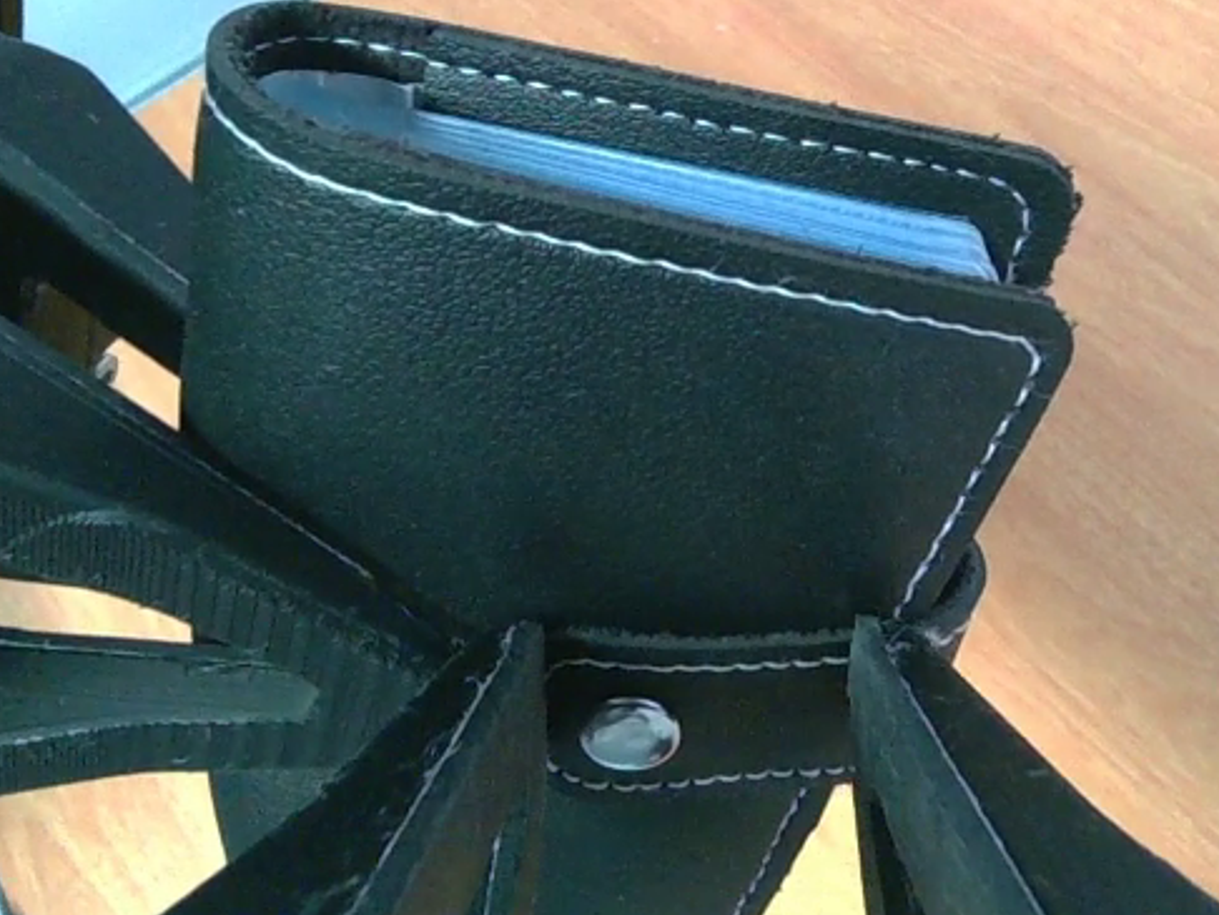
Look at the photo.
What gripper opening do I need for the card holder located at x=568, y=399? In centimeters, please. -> I'd put it at 6.8 centimeters.
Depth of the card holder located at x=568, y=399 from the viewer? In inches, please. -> Depth: 3.1 inches.
